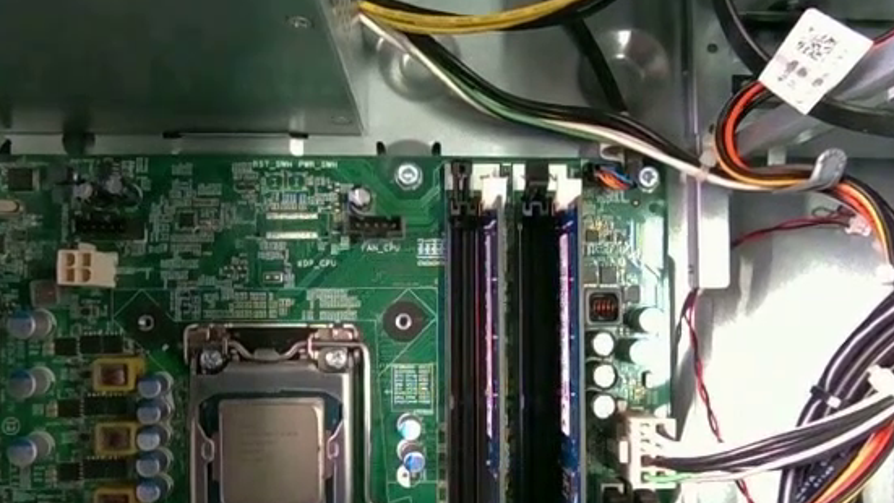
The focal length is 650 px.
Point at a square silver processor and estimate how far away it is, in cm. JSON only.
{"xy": [271, 437], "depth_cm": 18.3}
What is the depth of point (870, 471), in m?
0.14
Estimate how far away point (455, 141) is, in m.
0.20
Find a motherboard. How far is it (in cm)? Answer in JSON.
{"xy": [250, 388], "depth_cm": 18.4}
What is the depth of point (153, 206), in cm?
18.9
